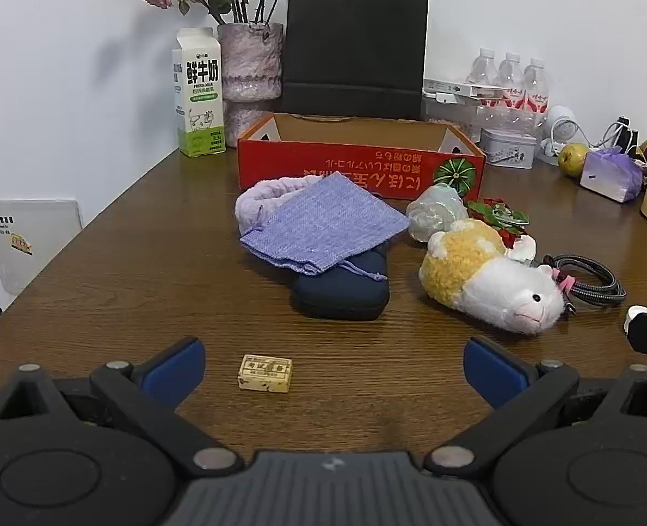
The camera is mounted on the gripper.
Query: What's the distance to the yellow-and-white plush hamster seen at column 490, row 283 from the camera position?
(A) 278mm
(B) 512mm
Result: (A) 278mm
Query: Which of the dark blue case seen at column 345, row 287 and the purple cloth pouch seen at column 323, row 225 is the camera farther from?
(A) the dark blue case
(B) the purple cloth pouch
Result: (B) the purple cloth pouch
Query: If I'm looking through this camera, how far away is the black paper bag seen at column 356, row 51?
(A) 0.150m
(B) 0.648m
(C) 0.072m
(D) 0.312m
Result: (B) 0.648m
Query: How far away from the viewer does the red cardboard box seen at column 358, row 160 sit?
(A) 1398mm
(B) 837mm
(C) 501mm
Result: (C) 501mm
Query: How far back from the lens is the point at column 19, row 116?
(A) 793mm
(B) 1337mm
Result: (A) 793mm
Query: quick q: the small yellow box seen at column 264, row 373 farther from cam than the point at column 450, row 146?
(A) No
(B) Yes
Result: (A) No
